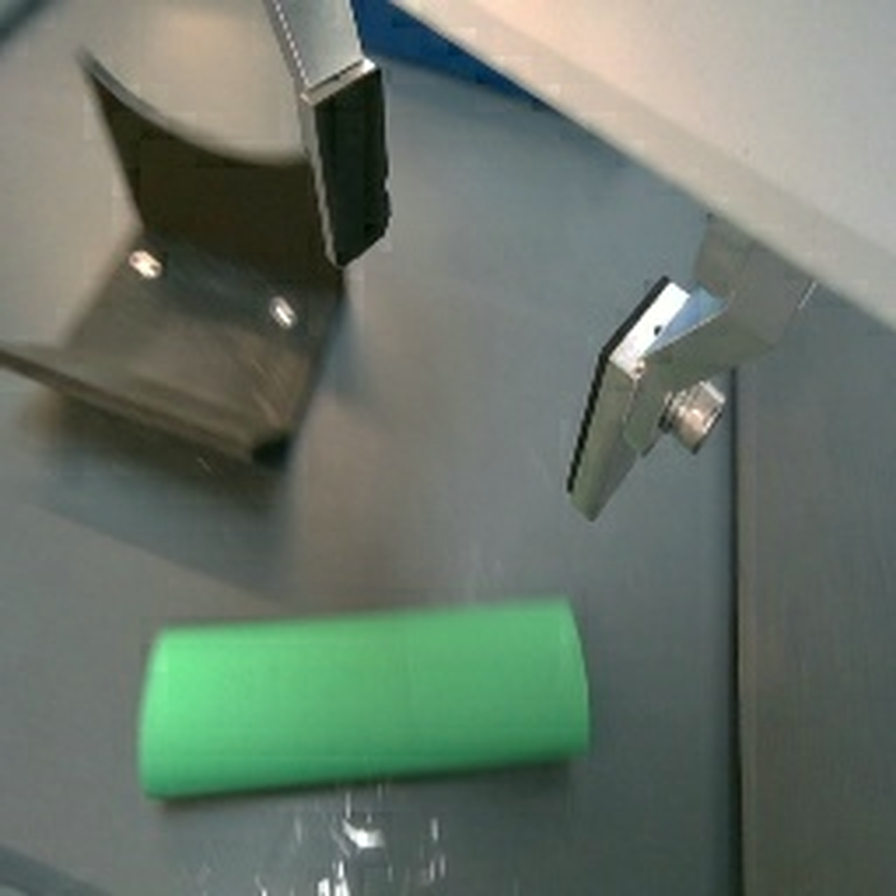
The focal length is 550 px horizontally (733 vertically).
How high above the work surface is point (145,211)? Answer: 0.019 m
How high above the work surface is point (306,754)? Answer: 0.023 m
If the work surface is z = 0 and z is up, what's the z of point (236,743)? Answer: 0.026 m
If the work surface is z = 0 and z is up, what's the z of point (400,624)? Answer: 0.025 m
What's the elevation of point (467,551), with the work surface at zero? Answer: 0.000 m
